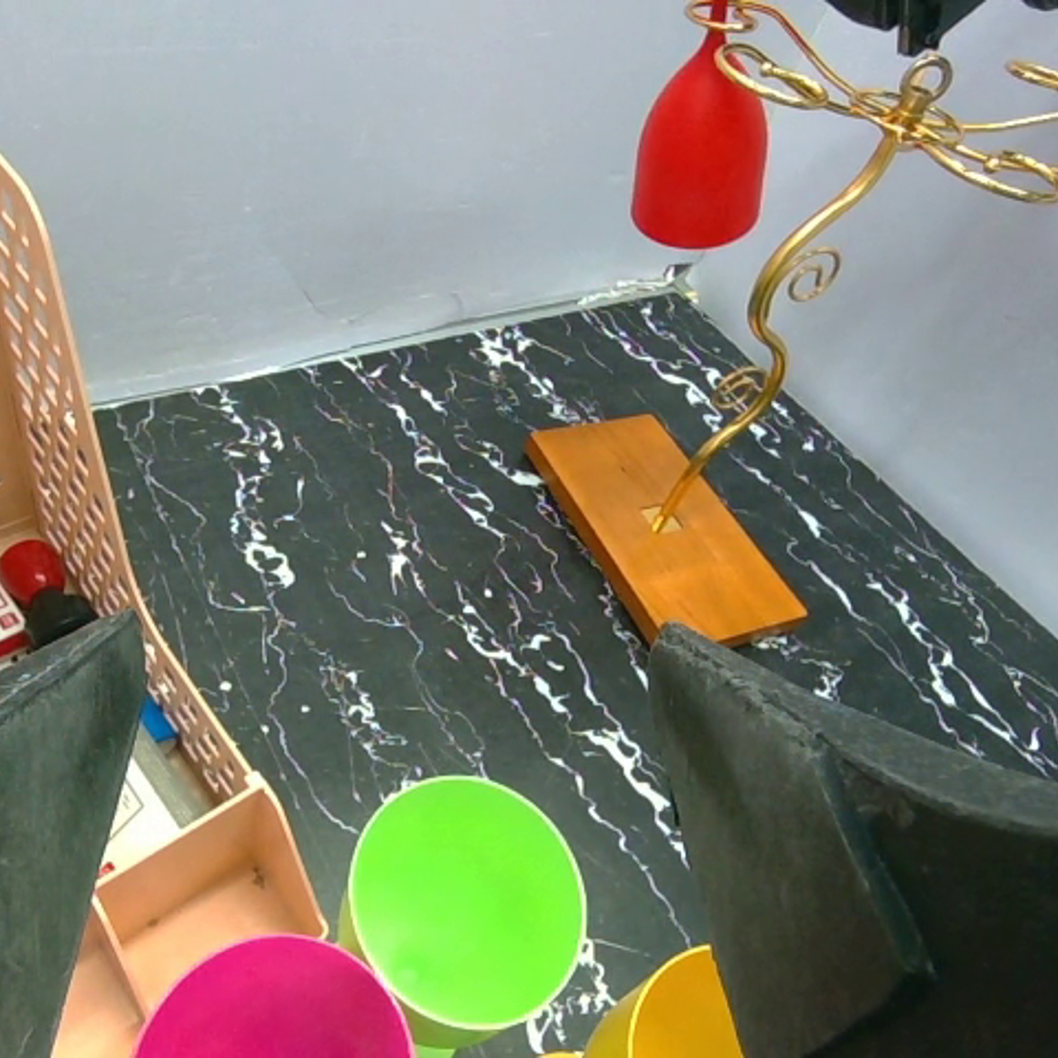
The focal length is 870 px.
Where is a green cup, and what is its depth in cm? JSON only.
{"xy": [466, 893], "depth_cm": 31.8}
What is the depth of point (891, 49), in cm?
71.1
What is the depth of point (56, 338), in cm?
36.2
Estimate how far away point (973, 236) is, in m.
0.682
